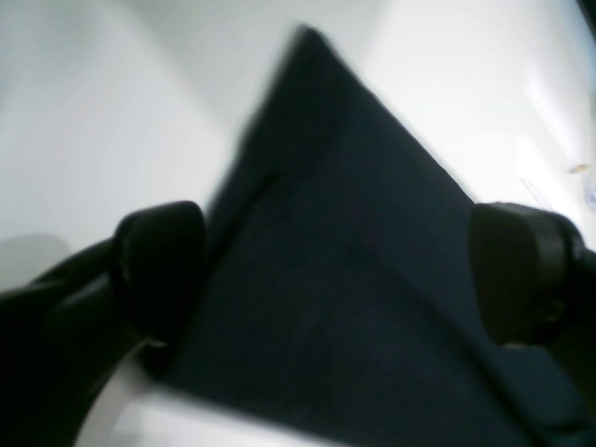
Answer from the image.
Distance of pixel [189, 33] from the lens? 24.1 centimeters
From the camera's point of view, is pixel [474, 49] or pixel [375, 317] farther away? Pixel [474, 49]
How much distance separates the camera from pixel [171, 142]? 22.2 centimeters
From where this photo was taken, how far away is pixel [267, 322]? 22.1 centimeters
